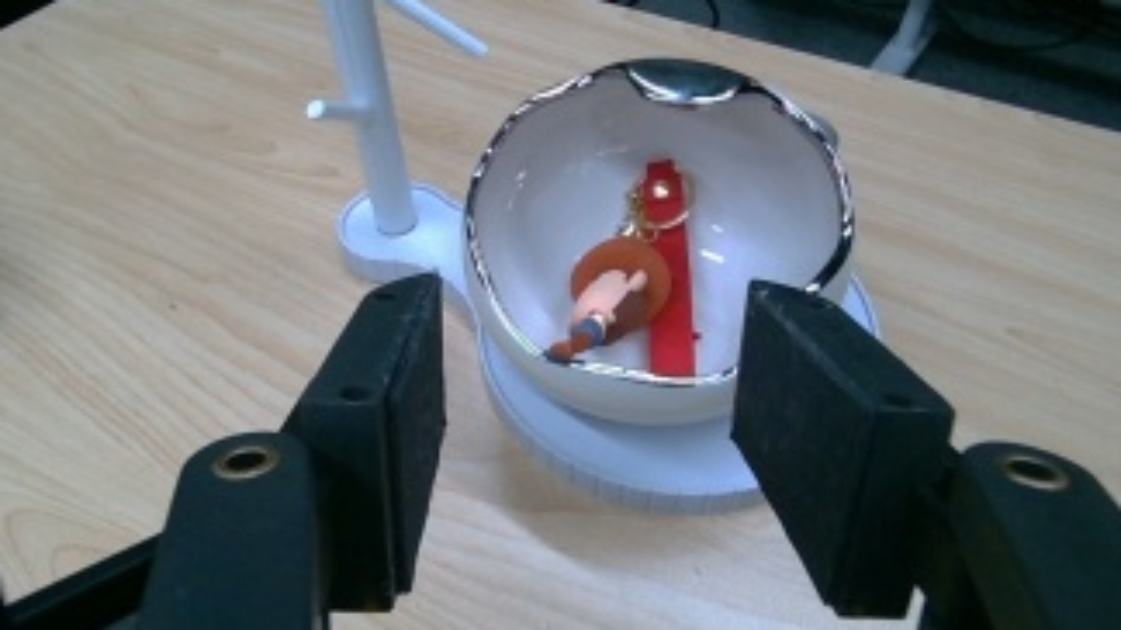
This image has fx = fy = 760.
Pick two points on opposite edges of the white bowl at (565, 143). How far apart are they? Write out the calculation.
Real size ≈ 13.1 cm
Opposite edges: (519, 367), (781, 97)
Size in the image = √((781 − 519)² + (367 − 97)²) = 376 px
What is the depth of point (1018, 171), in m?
0.391
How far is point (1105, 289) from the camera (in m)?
0.338
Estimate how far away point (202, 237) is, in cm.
39.2
